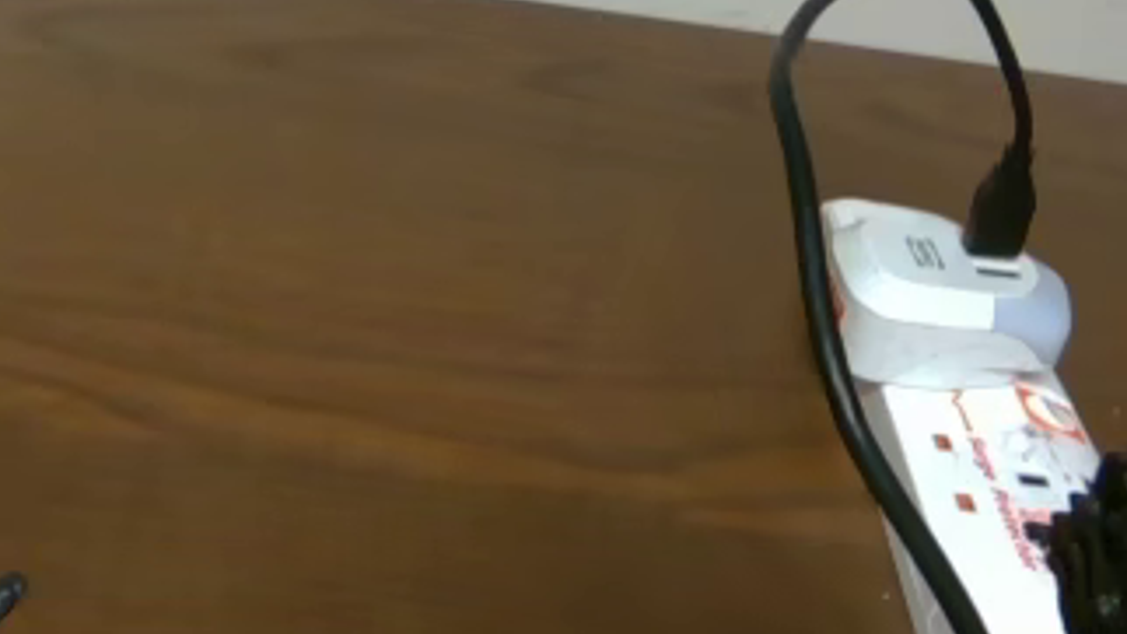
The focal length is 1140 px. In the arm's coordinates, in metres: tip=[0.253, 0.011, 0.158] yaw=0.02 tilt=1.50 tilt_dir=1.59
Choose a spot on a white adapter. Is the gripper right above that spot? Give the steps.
White adapter: at (953, 320)
Spot straight below the gripper: below the picture
Gap right in the picture ~ 0.147 m
Gap up in the picture ~ 0.204 m
Picture right, in the arm's axes = (cos(yaw), sin(yaw)) = (cos(0.02), sin(0.02)) = (1.000, 0.020)
Picture up, in the arm's axes = (-sin(yaw), cos(yaw)) = (-0.020, 1.000)
Move = gap right * picture right + gap up * picture up = 0.147 * (1.000, 0.020) + 0.204 * (-0.020, 1.000) = (0.143, 0.207) m
Target = tip + move = (0.253, 0.011) + (0.143, 0.207) = (0.396, 0.218) m
Distance to move = sqrt(0.143**2 + 0.207**2) = 0.252 m
Lined up (within 0.02 m)? 0.252 >= 0.02, so no
